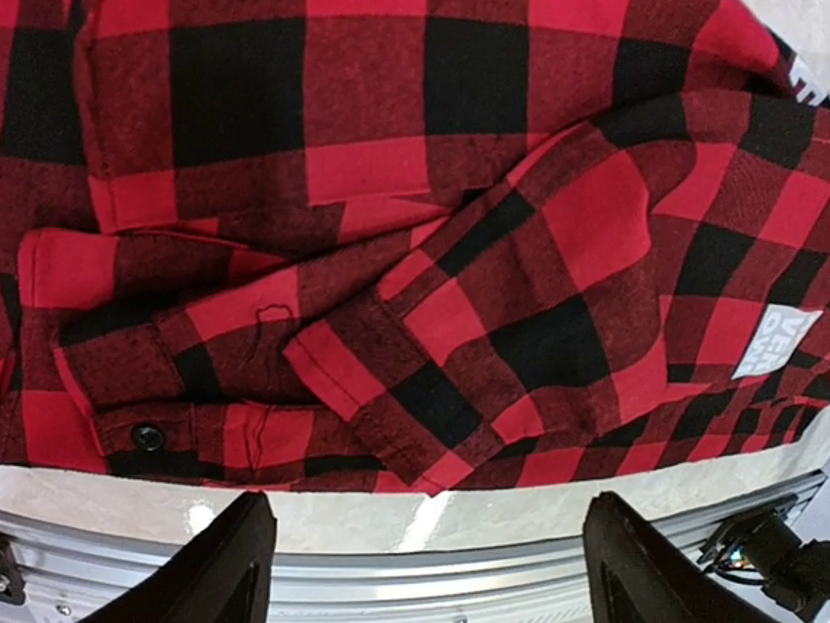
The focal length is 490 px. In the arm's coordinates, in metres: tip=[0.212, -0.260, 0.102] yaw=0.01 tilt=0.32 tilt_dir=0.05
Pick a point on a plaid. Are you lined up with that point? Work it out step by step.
Plaid: pixel (346, 208)
Where the gripper would land: (350, 323)
Error right in the picture ≈ 0.002 m
Error up in the picture ≈ 0.039 m
Picture right, in the arm's axes = (cos(yaw), sin(yaw)) = (cos(0.01), sin(0.01)) = (1.000, 0.010)
Picture up, in the arm's axes = (-sin(yaw), cos(yaw)) = (-0.010, 1.000)
Move = error right × picture right + error up × picture up = 0.002 × (1.000, 0.010) + 0.039 × (-0.010, 1.000) = (0.002, 0.039) m
Goal = tip + move = (0.212, -0.260) + (0.002, 0.039) = (0.214, -0.221) m
Distance to move = √(0.002² + 0.039²) = 0.039 m
Lined up (within 0.02 m)? 0.039 ≥ 0.02, so no
